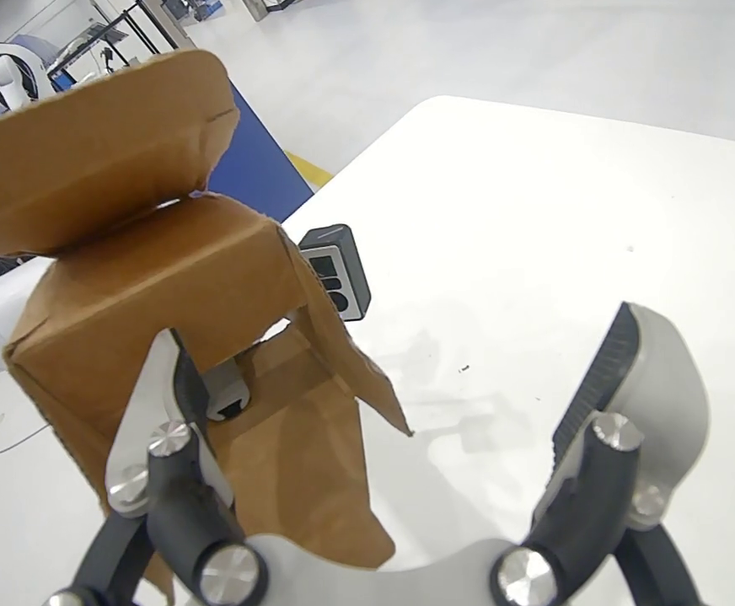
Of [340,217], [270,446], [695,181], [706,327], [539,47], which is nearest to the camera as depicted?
[270,446]

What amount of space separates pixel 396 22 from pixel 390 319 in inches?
145.05

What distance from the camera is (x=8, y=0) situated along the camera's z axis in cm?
493.4

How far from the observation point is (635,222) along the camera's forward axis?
0.422 m

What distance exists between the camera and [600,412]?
0.078m

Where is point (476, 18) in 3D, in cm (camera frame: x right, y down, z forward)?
(76.0, -192.4, 268.4)

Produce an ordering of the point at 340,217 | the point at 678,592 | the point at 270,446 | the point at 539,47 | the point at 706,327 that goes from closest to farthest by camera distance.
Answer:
the point at 678,592 < the point at 270,446 < the point at 706,327 < the point at 340,217 < the point at 539,47

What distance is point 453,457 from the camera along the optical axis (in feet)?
1.187

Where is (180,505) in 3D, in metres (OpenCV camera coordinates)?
(-0.034, 0.037, 0.073)

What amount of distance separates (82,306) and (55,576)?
1996 mm

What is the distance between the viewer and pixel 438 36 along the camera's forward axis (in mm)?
2755

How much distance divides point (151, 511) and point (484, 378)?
0.359 m

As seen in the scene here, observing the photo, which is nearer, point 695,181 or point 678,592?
point 678,592

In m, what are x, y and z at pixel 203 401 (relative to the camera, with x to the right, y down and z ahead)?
(-0.044, 0.027, 0.110)

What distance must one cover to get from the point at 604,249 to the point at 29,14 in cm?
768.8

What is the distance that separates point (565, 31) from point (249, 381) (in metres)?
2.635

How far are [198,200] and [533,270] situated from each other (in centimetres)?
38.4

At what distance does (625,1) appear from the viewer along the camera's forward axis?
2.010 meters

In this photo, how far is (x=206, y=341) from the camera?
13.1 centimetres

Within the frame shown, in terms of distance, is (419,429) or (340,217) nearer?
(419,429)

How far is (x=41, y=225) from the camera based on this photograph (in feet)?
0.365

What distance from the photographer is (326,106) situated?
287.1 centimetres

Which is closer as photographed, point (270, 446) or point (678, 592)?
point (678, 592)
